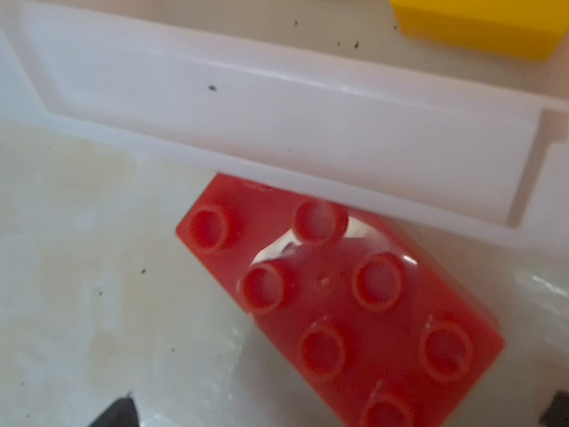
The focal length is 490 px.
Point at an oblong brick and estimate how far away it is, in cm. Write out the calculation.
Position in the image: (338, 318)
Edges: (281, 352), (400, 233)
Size in pixels = √((400 - 281)² + (352 - 233)²) = 168 px
Real size ≈ 3.2 cm
Distance = focal length · real size / size in pixels = 490 · 3.2 / 168 = 9.3 cm
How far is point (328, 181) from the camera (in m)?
0.084
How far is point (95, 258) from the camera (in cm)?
13.2
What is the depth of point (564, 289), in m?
0.102
